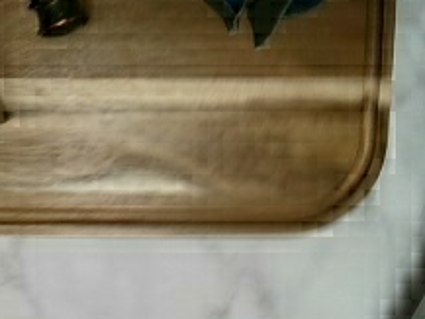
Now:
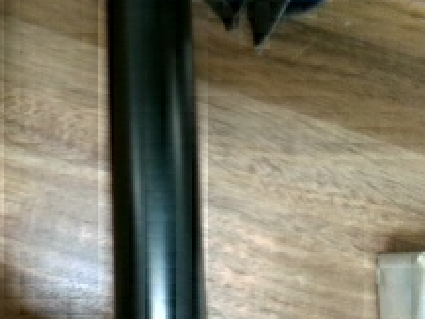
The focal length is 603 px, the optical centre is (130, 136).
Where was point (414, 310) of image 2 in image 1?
out of view
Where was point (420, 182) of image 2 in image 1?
out of view
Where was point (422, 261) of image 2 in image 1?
out of view
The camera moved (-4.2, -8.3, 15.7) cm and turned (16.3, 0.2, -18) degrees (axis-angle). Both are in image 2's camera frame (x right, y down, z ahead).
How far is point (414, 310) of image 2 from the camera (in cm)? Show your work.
In image 1: out of view, so can't triangulate
Depth by eye ≈ 17.9 cm
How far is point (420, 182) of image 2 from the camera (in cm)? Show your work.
In image 1: out of view, so can't triangulate
Depth by eye ≈ 20.7 cm
